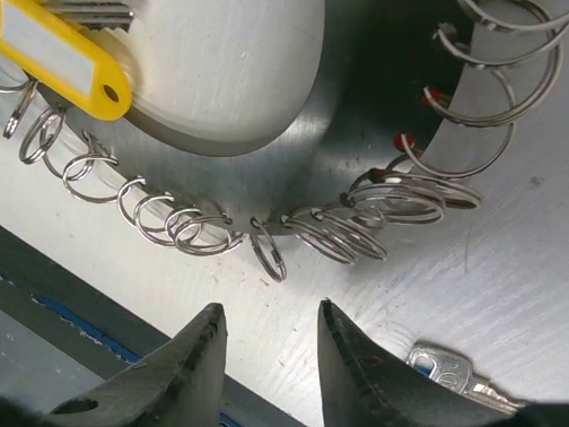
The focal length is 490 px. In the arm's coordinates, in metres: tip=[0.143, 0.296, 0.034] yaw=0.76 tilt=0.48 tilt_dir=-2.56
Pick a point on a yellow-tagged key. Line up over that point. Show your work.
Yellow-tagged key: pixel (33, 37)
Going straight down, the gripper lands at: (298, 269)
Gap right in the image ≈ -0.078 m
Gap up in the image ≈ 0.066 m
Image right, in the arm's axes = (cos(yaw), sin(yaw)) = (cos(0.76), sin(0.76)) = (0.725, 0.689)
Image up, in the arm's axes = (-sin(yaw), cos(yaw)) = (-0.689, 0.725)
Move = gap right × image right + gap up × image up = -0.078 × (0.725, 0.689) + 0.066 × (-0.689, 0.725) = (-0.102, -0.006) m
Target = tip + move = (0.143, 0.296) + (-0.102, -0.006) = (0.041, 0.290) m
Length of the move = √((-0.102)² + (-0.006)²) = 0.102 m
Lined up before moving (within 0.02 m)? 0.102 ≥ 0.02, so no
